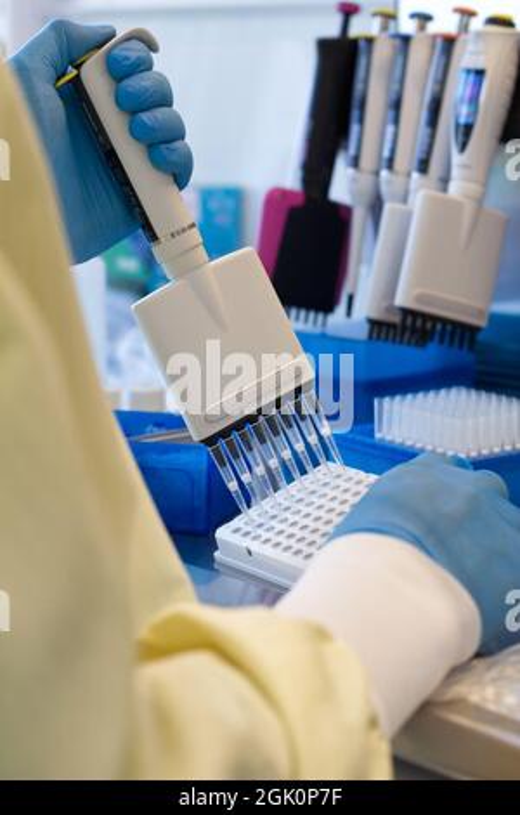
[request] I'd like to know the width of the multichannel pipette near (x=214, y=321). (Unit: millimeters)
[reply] 79 millimeters
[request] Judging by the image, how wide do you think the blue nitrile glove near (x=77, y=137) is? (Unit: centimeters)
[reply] 8.6 centimeters
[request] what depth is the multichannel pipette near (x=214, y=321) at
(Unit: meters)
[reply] 0.864 meters
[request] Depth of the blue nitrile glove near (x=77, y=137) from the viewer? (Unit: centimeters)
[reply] 91.4 centimeters
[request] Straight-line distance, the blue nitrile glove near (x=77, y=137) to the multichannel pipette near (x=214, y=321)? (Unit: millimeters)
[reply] 159 millimeters
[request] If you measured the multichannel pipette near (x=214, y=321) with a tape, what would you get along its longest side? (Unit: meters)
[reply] 0.284 meters
